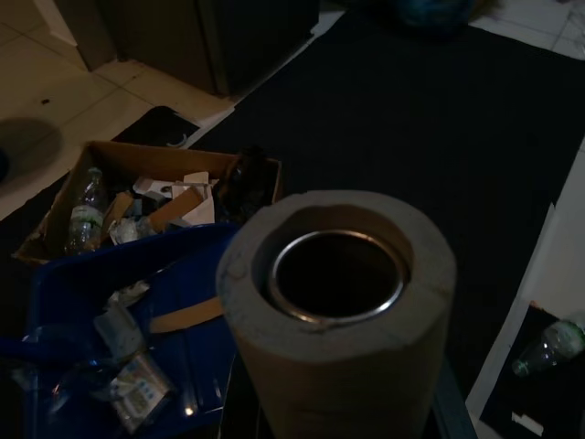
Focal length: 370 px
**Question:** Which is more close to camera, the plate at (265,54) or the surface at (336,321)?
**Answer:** no plate in view

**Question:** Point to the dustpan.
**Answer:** (110,302)

